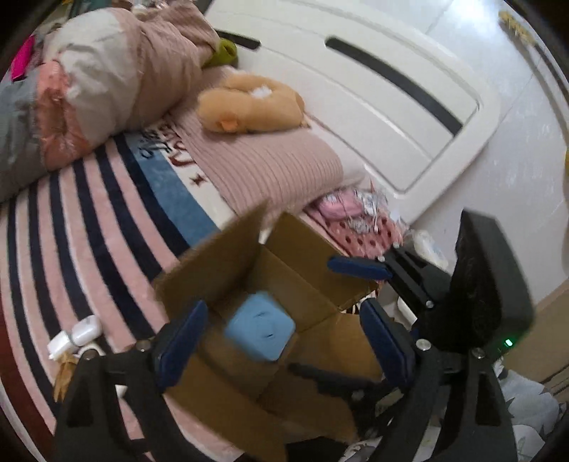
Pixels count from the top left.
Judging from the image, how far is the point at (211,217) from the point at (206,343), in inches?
9.1
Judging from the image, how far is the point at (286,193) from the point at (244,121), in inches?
7.7
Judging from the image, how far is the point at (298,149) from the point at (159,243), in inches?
14.0
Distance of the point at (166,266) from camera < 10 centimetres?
no
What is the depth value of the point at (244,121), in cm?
42.7
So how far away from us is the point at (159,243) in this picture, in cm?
32.5
